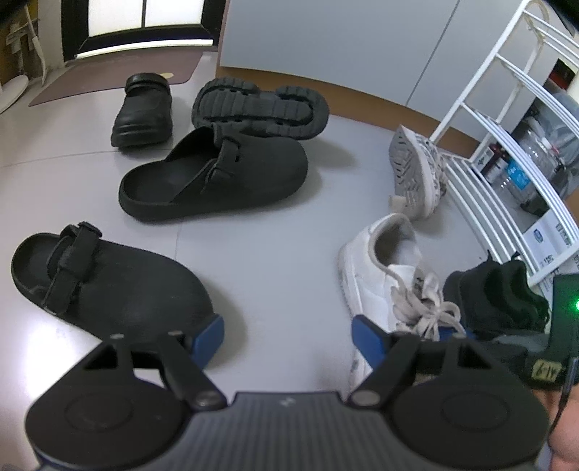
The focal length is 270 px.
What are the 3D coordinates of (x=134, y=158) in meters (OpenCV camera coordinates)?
(-0.277, -0.174, 0.407)

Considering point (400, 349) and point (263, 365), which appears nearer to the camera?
point (400, 349)

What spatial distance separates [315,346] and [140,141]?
43.0 cm

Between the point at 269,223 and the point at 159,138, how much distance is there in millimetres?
260

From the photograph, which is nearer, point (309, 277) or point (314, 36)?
point (309, 277)

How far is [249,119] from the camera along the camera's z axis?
1.415 ft

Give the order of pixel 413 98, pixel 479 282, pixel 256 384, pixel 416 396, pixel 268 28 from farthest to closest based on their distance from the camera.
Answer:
pixel 413 98 > pixel 268 28 > pixel 479 282 > pixel 256 384 > pixel 416 396

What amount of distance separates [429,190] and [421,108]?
0.413 meters

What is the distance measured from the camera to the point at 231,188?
350 mm

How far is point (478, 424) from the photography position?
41 millimetres

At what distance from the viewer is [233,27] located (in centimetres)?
40.7

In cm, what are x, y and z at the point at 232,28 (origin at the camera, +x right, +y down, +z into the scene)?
(-11.8, -48.0, 40.9)

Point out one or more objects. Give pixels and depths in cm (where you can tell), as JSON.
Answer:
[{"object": "black strap clog", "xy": [109, 279], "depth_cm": 21.6}, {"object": "rack", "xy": [550, 236]}]

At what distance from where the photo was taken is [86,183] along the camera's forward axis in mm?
354

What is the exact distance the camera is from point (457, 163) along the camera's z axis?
656 mm

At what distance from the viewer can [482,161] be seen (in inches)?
26.54

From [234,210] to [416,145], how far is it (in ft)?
1.208

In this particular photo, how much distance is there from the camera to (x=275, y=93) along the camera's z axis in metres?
0.418
